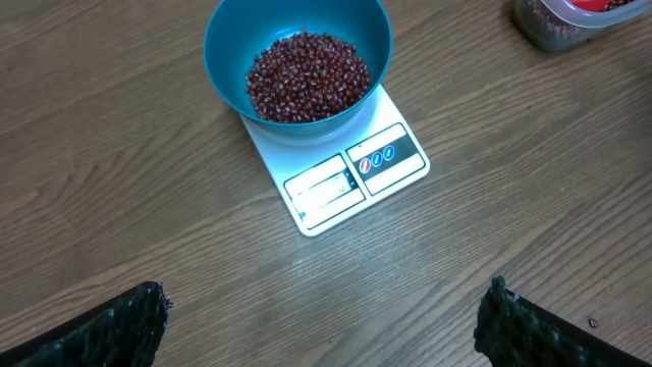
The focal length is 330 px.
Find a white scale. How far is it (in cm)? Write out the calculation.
Position in the image: (338, 169)
Opposite edges: (273, 178), (399, 114)
Span in the image = sqrt((399 - 273)^2 + (178 - 114)^2) = 141 px
True span: about 15.1 cm
Distance from the camera = focal length * true span / span in the image = 330 * 15.1 / 141 = 35.3 cm
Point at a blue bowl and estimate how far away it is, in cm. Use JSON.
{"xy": [250, 21], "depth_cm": 33.4}
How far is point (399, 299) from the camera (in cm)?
32.6
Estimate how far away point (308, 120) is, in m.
0.32
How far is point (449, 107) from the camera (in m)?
0.38
